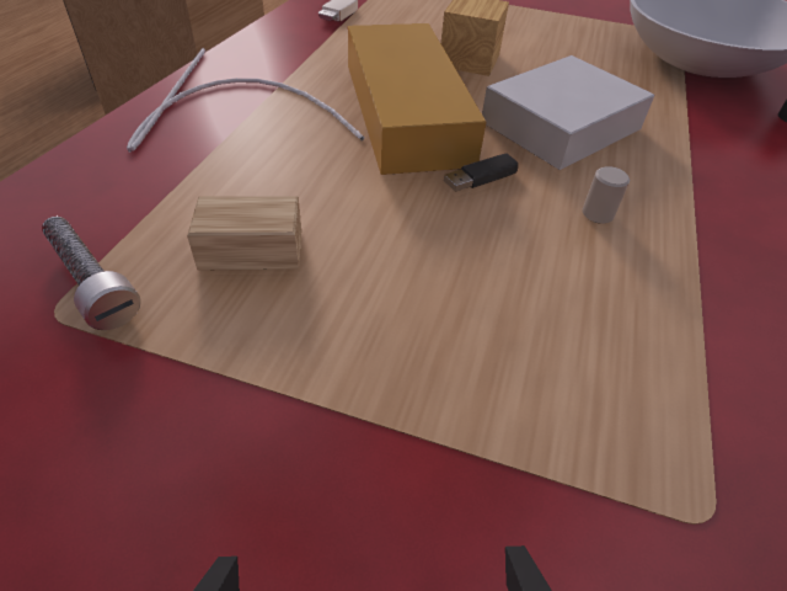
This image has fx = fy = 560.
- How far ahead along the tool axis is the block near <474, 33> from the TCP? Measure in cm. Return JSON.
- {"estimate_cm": 25.5}
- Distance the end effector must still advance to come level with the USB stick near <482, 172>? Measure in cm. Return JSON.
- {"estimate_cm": 16.6}
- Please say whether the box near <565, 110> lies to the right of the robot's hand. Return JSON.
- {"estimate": true}
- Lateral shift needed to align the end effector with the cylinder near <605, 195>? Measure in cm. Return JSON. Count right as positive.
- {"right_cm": 11.6}
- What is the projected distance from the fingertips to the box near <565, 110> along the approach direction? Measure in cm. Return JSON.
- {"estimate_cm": 18.7}
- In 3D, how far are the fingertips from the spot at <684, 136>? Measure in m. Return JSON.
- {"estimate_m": 0.346}
